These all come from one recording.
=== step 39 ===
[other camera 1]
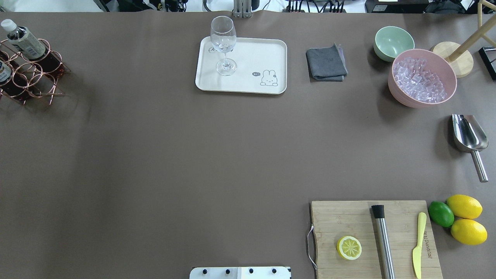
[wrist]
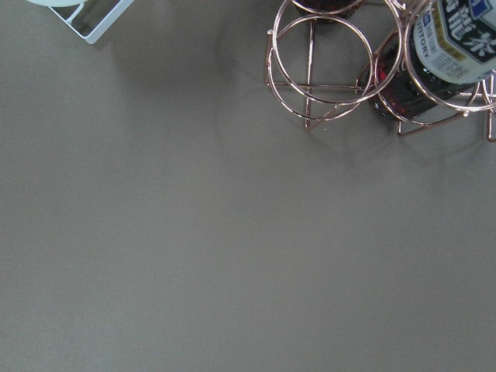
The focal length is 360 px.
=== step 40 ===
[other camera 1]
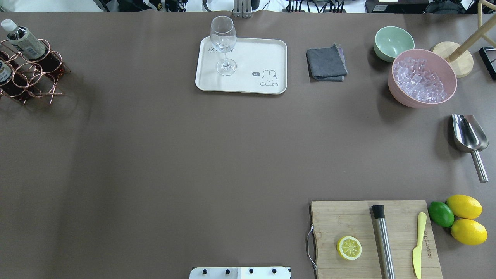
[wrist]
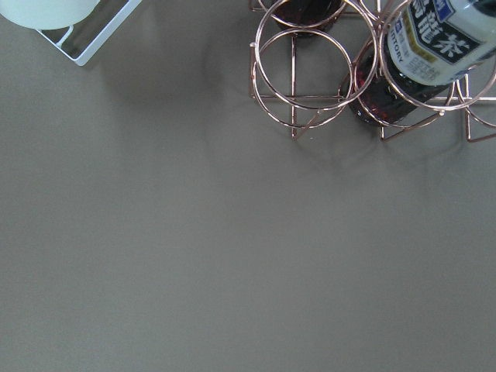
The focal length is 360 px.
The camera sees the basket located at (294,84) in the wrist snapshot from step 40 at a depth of 364 millimetres.
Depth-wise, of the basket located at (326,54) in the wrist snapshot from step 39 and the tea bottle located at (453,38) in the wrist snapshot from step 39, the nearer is the tea bottle.
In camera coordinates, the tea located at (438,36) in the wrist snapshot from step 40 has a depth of 209 millimetres.
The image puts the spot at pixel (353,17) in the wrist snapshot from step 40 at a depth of 370 millimetres.
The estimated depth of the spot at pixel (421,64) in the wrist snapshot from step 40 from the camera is 237 millimetres.
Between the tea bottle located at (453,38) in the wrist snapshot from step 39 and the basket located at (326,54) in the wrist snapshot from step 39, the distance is 159 millimetres.
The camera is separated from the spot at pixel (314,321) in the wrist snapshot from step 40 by 353 millimetres.
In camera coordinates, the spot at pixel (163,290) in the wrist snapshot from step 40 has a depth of 354 millimetres.
